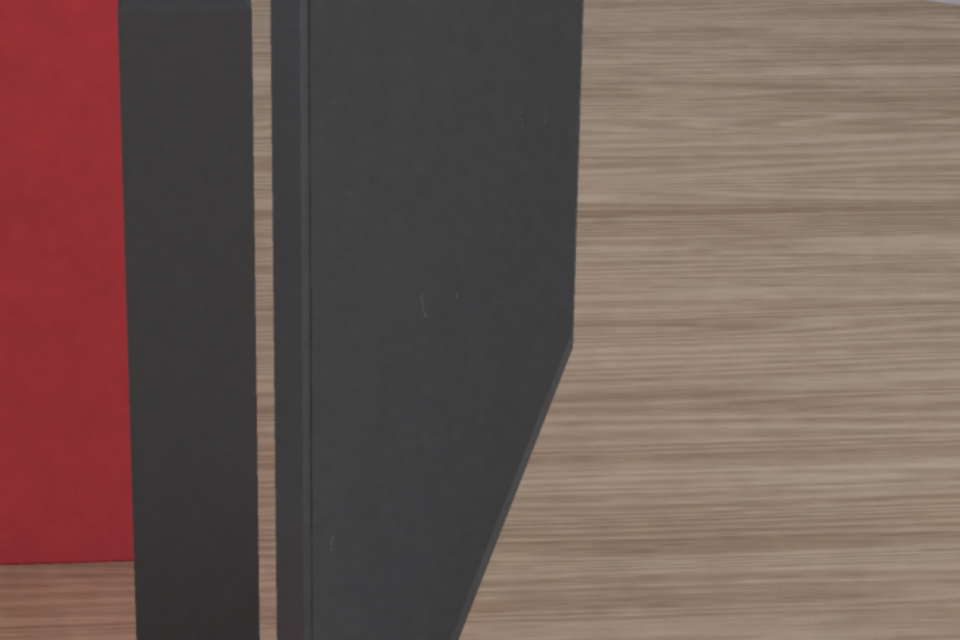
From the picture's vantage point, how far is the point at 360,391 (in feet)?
2.975

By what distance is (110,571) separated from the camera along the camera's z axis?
280.5cm

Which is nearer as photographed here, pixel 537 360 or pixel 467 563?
pixel 467 563

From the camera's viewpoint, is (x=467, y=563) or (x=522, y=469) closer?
(x=467, y=563)

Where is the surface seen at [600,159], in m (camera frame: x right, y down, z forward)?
(0.157, -0.209, 3.909)

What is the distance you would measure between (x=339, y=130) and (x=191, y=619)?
128.4cm

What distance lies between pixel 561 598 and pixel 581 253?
889 millimetres

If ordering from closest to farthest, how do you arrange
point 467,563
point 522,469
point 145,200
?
point 467,563 → point 522,469 → point 145,200

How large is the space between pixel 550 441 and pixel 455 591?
1.976m

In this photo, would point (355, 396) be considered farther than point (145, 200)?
No

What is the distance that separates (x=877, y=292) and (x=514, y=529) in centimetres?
76.6

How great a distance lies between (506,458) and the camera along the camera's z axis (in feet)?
3.995

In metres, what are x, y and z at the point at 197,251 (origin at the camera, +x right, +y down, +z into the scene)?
(-0.187, -0.045, 1.989)

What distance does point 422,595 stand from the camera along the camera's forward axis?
3.432ft

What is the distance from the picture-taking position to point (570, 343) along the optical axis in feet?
4.569

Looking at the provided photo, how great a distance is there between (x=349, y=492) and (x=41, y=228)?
1.823 m

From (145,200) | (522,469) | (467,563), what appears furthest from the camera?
(145,200)

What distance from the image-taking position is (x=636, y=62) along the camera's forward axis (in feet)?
14.112

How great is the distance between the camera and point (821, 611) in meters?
2.754

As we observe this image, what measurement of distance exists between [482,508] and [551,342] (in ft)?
0.567

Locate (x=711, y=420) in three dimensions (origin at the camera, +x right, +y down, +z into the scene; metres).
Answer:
(0.242, 0.105, 3.146)

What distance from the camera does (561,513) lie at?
2935 mm

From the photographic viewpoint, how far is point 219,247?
6.528 ft
